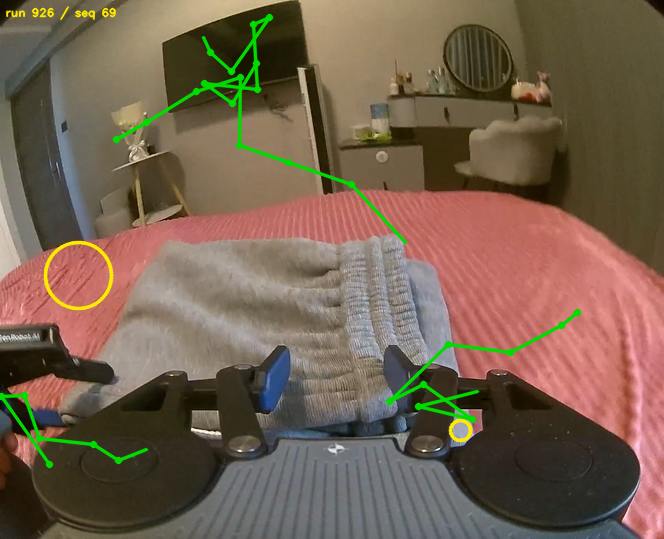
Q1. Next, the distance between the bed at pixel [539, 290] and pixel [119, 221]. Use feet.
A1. Approximately 8.8 ft

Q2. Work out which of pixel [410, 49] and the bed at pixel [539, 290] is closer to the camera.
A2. The bed at pixel [539, 290]

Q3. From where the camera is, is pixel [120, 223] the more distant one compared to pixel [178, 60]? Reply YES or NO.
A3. YES

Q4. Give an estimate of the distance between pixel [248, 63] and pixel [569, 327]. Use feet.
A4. Approximately 7.4 ft

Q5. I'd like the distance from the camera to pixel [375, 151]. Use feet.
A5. Approximately 5.0 ft

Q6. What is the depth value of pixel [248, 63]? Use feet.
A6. Approximately 5.4 ft

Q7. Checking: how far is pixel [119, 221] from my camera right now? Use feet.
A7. Approximately 6.6 ft

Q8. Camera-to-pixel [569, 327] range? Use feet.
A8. Approximately 0.8 ft

